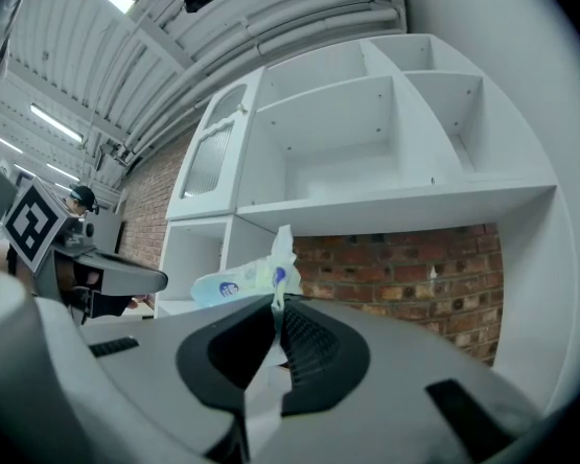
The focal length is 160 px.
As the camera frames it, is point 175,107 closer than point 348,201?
No

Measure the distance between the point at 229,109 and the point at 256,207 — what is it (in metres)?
0.439

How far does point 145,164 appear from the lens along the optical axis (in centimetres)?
167.8

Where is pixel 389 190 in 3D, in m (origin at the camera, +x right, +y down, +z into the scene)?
(0.146, -0.057, 0.208)

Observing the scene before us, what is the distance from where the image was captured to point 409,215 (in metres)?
0.270

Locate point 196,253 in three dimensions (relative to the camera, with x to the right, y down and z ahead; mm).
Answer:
(-325, 81, 500)

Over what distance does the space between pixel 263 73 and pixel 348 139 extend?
418 mm

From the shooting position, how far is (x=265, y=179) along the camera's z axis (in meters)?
0.431

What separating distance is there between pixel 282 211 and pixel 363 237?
0.333m

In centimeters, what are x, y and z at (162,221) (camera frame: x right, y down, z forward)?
(-99.0, -6.8, 100.5)

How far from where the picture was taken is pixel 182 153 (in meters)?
1.167

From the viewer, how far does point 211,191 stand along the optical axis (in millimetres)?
337

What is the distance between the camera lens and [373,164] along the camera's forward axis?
1.495ft

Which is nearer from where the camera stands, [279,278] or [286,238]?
[279,278]

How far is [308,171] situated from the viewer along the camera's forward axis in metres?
0.538

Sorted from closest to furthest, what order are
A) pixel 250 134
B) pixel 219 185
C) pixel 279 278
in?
pixel 279 278
pixel 219 185
pixel 250 134

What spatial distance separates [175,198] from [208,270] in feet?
0.954

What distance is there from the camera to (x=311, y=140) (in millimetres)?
485

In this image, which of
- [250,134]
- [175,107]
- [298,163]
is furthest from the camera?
[175,107]

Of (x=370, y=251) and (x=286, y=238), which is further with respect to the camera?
(x=370, y=251)

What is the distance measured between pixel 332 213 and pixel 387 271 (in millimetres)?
318

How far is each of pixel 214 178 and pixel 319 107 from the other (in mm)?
346

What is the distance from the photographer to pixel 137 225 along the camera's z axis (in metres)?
1.230
